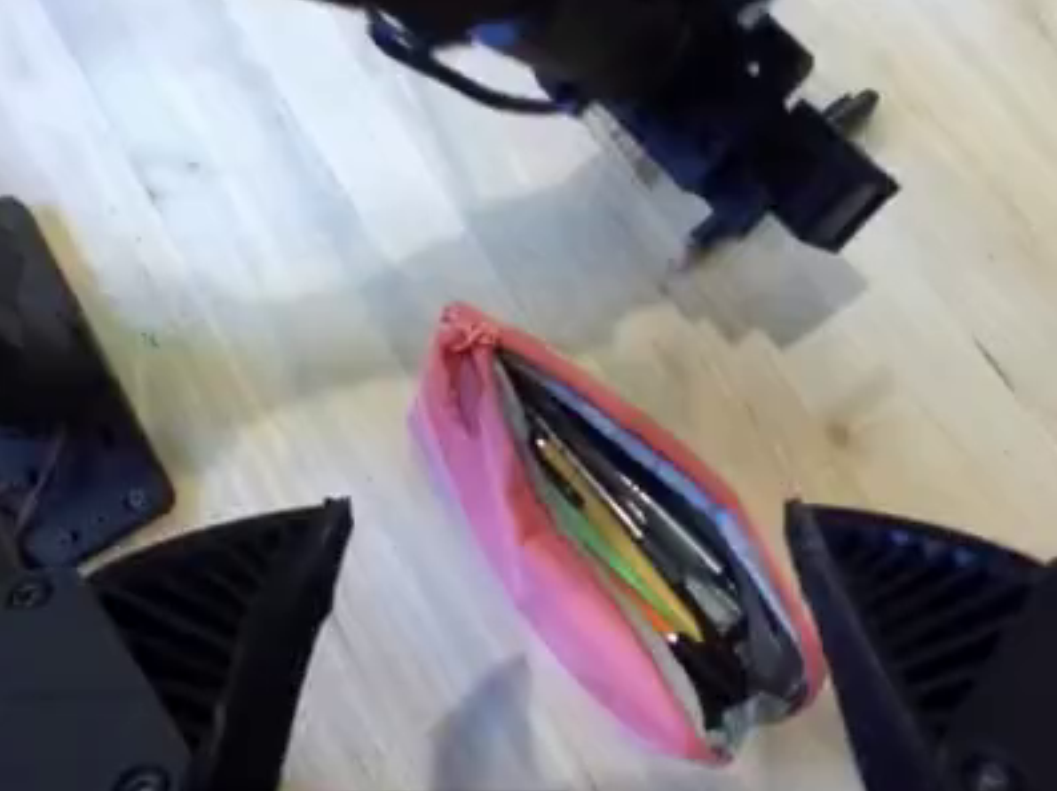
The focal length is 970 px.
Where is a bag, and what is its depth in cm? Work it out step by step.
Position in the image: (666, 613)
Edges: (452, 304), (750, 727)
Size in the image = √((750 − 452)² + (727 − 304)²) = 517 px
Real size ≈ 21.8 cm
Distance = focal length × real size ÷ size in the image = 970 × 21.8 ÷ 517 = 40.9 cm
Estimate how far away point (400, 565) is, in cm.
47.3
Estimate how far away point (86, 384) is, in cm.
48.9
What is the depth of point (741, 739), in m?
0.415
